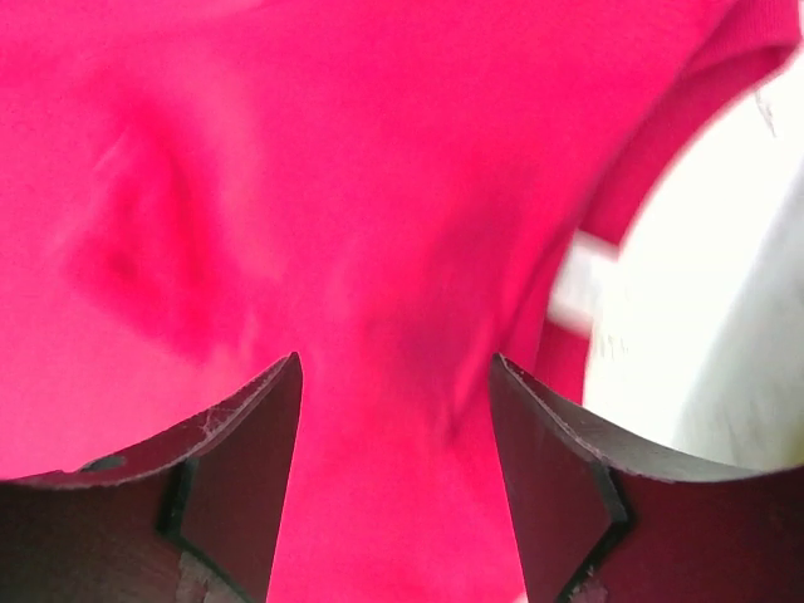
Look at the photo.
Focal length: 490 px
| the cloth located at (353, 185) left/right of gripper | Left |
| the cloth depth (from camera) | 175 millimetres |
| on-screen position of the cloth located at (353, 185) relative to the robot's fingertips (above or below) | Above |
